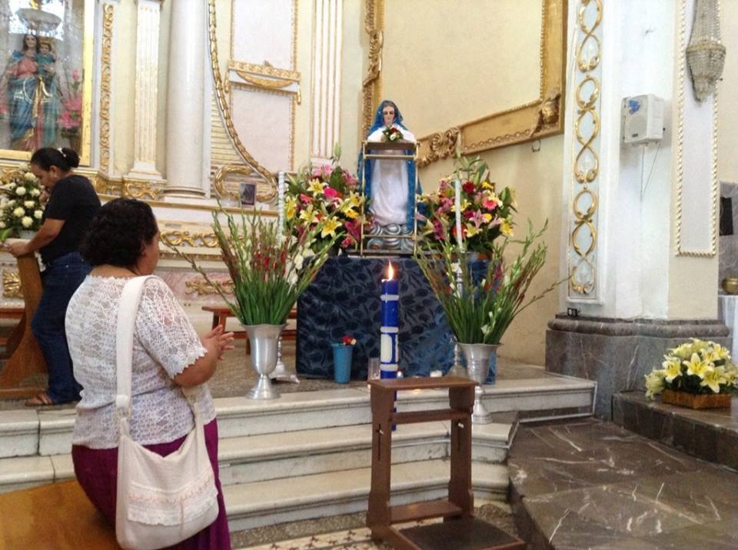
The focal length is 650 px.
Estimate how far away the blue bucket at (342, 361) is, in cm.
413.3
